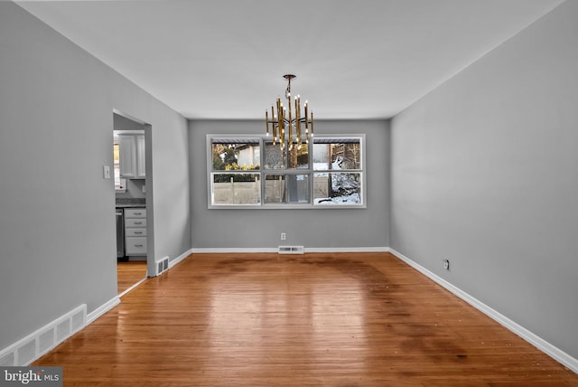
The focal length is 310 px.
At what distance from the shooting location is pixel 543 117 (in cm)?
236

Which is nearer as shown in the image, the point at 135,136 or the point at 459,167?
the point at 459,167

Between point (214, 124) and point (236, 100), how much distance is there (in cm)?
149

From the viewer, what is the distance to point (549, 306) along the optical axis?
2318 millimetres

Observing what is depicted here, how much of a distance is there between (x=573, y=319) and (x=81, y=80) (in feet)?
14.2

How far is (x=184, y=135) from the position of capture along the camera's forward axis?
5645mm

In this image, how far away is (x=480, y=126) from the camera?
3.11 meters

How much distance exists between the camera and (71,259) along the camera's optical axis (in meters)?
2.65

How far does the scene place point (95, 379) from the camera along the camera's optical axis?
203 centimetres

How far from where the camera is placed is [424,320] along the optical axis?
9.51 ft

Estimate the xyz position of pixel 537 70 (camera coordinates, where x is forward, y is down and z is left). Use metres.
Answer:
(2.40, -0.94, -1.91)

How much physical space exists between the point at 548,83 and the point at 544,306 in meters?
1.66

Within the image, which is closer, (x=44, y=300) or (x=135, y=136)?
(x=44, y=300)

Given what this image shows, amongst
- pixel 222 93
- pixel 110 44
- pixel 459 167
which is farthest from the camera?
pixel 222 93

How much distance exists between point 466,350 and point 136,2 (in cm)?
345

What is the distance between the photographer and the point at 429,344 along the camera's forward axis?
2.45 m

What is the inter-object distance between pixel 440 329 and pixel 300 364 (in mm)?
1346

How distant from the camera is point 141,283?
162 inches

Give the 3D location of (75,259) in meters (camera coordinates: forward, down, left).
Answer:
(2.70, 0.57, 1.85)

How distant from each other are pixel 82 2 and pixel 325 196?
4.64m

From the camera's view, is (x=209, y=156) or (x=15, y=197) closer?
(x=15, y=197)

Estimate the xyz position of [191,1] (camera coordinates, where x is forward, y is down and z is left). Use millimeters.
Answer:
(2141, -1316, 672)

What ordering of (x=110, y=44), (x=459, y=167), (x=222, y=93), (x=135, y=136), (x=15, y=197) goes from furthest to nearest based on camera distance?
(x=135, y=136) > (x=222, y=93) > (x=459, y=167) > (x=110, y=44) > (x=15, y=197)
